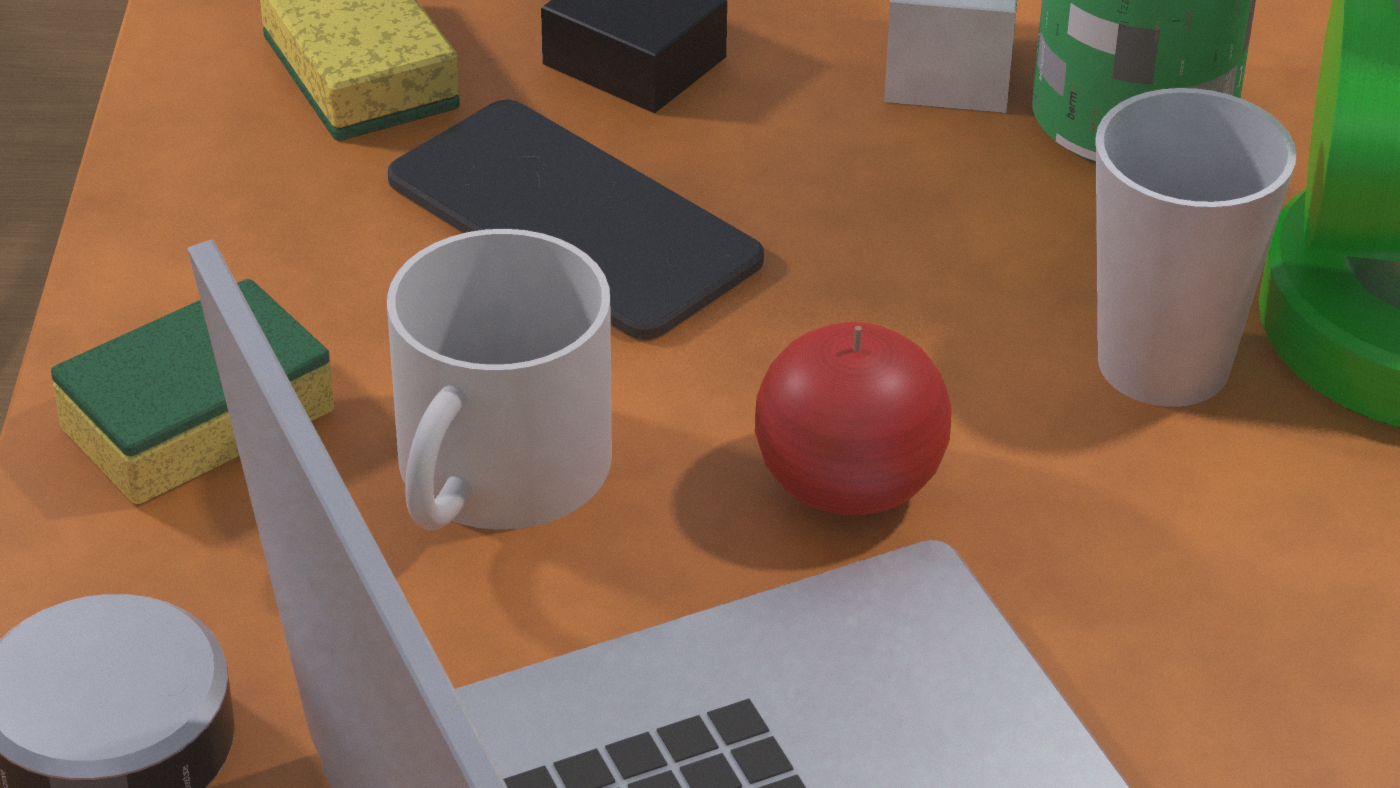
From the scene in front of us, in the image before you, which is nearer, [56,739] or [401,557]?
[56,739]

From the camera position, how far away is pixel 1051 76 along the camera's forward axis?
50.74 inches

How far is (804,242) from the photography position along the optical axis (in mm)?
1258

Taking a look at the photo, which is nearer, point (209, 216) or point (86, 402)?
point (86, 402)

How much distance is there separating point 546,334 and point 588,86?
21.1 centimetres

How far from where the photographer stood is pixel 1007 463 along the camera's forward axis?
3.797 ft

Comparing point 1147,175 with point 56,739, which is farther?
point 1147,175

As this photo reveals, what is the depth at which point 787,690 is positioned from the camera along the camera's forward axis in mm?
1051

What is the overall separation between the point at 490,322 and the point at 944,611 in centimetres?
21.3

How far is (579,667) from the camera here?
3.470 ft

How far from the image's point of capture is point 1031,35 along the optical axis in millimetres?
1374

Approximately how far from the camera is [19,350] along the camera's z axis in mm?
2504

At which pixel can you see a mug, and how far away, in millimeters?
(500, 414), 1090 millimeters

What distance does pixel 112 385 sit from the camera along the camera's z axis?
3.735 ft

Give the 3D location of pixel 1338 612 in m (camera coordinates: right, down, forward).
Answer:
(0.231, 0.079, 1.099)

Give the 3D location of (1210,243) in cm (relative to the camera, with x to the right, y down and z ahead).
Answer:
(18.8, -5.5, 111.8)

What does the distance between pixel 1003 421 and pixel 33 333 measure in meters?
0.386

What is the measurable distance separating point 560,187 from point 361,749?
1.349 feet
